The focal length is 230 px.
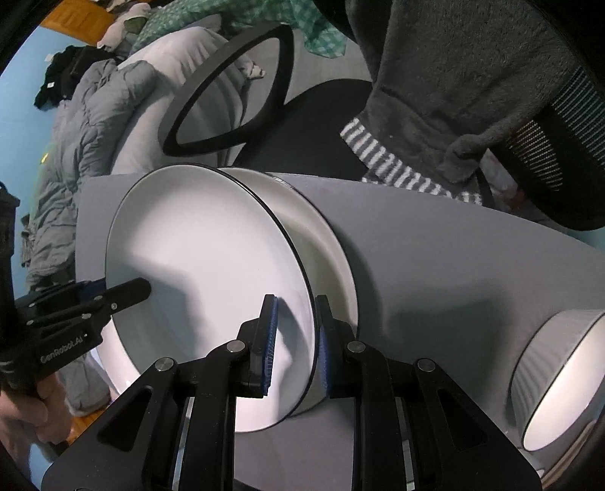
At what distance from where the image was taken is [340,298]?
0.115 meters

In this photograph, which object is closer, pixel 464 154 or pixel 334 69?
pixel 464 154

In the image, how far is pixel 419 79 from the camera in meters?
0.205

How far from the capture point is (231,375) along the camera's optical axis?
6.4cm

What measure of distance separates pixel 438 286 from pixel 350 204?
7.3 centimetres

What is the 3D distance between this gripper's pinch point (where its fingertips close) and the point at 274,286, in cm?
2.1

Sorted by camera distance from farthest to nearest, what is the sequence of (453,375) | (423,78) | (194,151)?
(194,151) > (423,78) > (453,375)

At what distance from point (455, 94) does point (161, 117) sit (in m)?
0.757

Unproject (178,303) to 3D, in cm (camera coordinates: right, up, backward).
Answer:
(-8.4, -4.2, -15.2)

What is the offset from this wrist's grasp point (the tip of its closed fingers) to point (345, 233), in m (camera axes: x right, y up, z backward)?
(0.029, 0.044, -0.008)

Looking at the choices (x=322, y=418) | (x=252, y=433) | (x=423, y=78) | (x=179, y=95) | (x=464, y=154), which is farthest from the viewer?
(x=179, y=95)

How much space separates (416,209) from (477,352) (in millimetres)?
107

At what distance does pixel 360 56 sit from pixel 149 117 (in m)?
0.847

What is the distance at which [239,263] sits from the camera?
0.131 meters

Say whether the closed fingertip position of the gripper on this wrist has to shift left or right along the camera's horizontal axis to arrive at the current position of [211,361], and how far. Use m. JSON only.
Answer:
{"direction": "left", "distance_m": 0.028}

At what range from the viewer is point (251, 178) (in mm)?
132

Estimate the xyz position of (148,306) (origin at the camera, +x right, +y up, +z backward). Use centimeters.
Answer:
(-11.3, -4.7, -15.2)

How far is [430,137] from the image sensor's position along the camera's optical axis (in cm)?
26.5

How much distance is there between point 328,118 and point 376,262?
305 millimetres

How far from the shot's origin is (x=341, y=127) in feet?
1.105

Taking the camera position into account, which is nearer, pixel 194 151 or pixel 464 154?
pixel 464 154

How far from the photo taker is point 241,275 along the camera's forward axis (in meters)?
0.132

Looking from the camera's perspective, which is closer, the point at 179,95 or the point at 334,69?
the point at 179,95

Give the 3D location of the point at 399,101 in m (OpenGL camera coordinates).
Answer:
(0.153, 0.211, -0.269)

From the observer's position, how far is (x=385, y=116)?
29.4 cm

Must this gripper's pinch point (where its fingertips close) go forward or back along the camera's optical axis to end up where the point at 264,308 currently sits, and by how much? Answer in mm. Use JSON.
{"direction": "back", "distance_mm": 28}

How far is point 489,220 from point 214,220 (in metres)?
0.167
